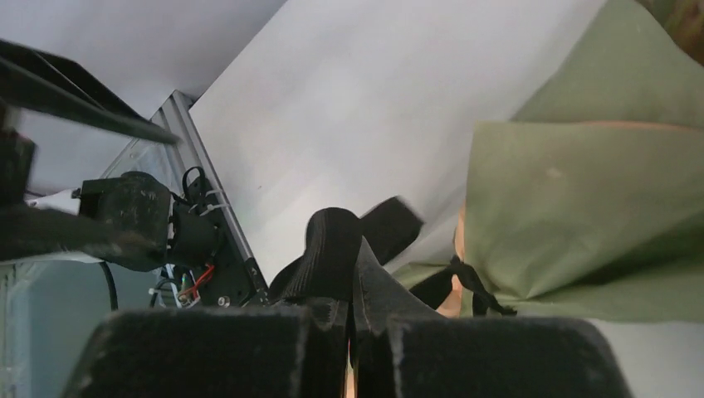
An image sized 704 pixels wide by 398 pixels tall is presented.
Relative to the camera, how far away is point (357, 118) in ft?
1.312

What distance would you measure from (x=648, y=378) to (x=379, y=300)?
9.75 inches

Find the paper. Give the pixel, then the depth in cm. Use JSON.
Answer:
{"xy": [581, 207], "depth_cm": 19.3}

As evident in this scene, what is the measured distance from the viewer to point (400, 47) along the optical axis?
0.399 metres

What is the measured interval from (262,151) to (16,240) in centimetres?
30.5

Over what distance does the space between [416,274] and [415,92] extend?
0.630ft

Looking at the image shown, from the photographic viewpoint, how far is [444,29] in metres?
0.377

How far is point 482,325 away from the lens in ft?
0.105

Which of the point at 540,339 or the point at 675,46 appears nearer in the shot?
the point at 540,339

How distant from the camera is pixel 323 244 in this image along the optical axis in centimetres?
10.9

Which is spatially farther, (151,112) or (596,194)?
(151,112)

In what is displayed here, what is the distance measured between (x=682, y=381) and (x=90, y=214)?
0.469 metres

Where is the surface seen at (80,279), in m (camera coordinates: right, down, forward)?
(-0.455, 0.134, 0.585)

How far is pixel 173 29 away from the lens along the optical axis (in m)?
0.541

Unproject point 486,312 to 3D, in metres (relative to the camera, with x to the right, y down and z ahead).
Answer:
(0.086, 0.074, 0.233)

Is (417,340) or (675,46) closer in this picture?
(417,340)

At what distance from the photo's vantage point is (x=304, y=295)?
0.272ft

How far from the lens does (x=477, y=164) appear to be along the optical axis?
22.5 centimetres
